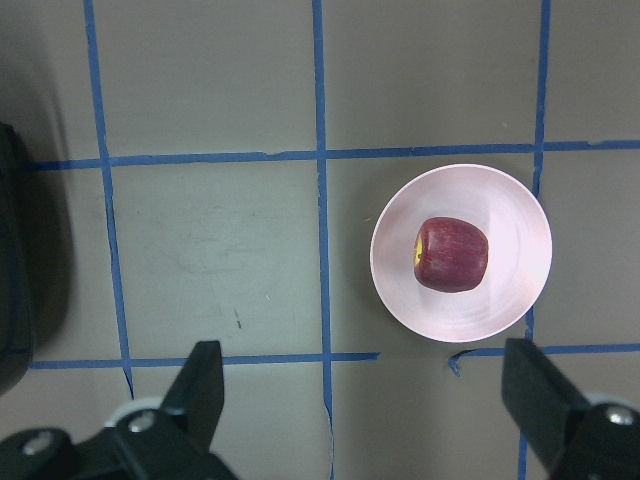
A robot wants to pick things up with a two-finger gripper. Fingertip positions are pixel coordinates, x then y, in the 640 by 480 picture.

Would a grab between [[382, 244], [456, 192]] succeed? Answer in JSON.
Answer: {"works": false, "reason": "misses"}

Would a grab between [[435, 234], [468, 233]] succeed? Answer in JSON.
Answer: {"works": false, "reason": "too_narrow"}

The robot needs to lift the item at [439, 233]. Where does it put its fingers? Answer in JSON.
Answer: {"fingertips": [[406, 249], [490, 260]]}

